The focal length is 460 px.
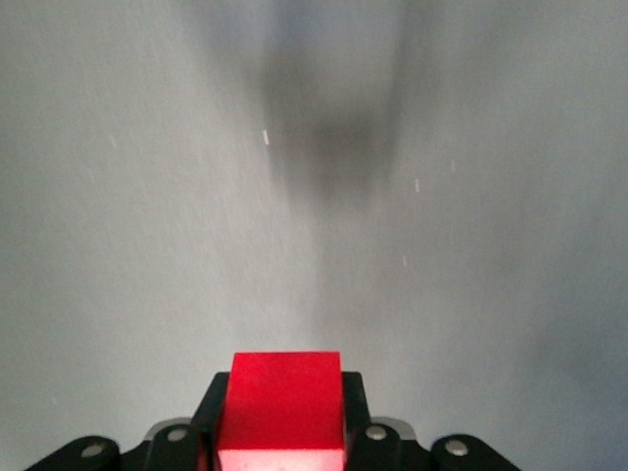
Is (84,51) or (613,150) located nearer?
(84,51)

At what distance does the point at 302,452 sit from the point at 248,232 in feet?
0.388

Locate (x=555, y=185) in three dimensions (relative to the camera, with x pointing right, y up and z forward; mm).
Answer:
(108, 23, 207)

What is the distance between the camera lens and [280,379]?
135 mm

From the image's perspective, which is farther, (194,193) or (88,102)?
(194,193)

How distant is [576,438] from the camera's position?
0.318 metres

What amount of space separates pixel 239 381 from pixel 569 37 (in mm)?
170

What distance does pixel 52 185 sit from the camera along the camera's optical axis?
0.200m

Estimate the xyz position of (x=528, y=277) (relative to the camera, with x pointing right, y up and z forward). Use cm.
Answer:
(11.0, -2.2, 23.6)

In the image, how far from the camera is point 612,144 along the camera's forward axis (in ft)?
0.644

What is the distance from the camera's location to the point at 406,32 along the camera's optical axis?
0.556ft

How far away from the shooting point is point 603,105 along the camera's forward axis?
187 mm

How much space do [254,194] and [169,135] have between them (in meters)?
0.044

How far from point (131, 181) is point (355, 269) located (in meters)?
0.113

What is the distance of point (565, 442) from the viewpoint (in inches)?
12.61

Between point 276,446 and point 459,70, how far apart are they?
14.8cm

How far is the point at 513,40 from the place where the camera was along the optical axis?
0.565 feet

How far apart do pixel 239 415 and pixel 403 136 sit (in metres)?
0.127

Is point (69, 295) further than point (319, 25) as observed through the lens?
Yes

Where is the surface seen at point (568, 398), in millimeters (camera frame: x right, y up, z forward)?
(163, -105, 292)

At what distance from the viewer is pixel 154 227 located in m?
0.214

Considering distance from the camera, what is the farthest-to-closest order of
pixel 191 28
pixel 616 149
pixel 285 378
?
pixel 616 149
pixel 191 28
pixel 285 378

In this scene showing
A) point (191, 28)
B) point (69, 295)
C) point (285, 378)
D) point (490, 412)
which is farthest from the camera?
point (490, 412)
